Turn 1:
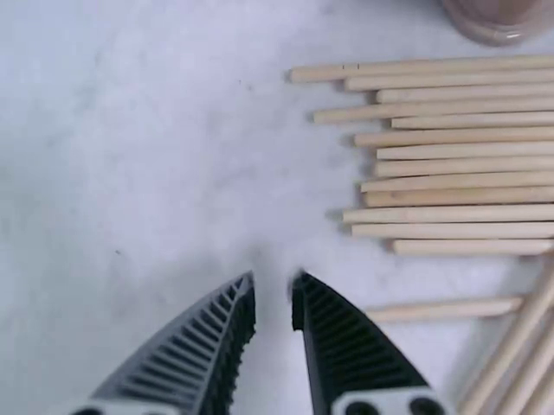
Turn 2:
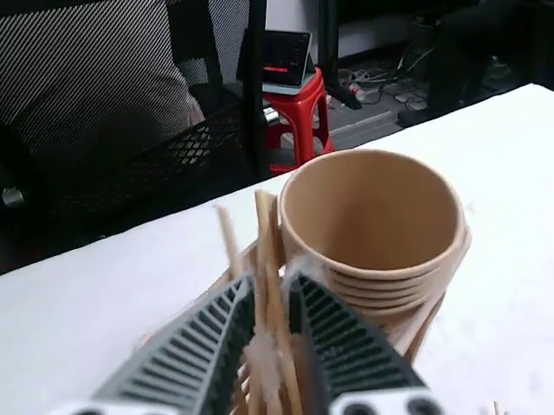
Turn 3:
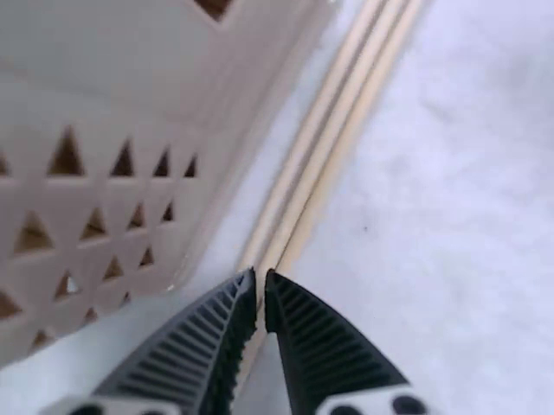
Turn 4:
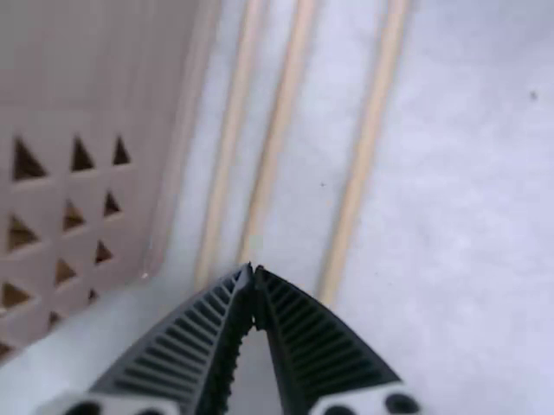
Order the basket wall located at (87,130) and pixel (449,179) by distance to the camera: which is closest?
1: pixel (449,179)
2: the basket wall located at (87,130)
2: the basket wall located at (87,130)
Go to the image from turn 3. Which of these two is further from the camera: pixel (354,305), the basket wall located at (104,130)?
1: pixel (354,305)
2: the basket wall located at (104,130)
1: pixel (354,305)
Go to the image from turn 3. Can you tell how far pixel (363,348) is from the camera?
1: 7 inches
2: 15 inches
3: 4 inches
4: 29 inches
3: 4 inches
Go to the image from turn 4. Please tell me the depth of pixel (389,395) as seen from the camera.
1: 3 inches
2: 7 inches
1: 3 inches
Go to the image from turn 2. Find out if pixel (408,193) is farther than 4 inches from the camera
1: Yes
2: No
1: Yes
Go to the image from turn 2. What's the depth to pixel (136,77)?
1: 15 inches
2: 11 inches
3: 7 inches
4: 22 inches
4: 22 inches
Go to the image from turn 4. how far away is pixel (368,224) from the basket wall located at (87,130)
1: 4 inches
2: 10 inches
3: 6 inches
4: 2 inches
1: 4 inches
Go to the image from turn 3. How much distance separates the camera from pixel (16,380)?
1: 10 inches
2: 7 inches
2: 7 inches
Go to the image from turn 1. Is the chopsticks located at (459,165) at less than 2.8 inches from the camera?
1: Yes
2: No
2: No
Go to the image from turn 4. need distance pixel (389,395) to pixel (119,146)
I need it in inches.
4 inches
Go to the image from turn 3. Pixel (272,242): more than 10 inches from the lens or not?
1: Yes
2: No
2: No
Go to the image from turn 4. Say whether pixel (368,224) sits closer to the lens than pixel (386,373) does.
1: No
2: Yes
1: No
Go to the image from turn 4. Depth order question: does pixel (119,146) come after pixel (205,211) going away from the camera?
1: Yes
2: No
2: No
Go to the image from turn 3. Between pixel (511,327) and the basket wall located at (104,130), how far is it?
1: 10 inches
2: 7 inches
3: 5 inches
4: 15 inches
3: 5 inches
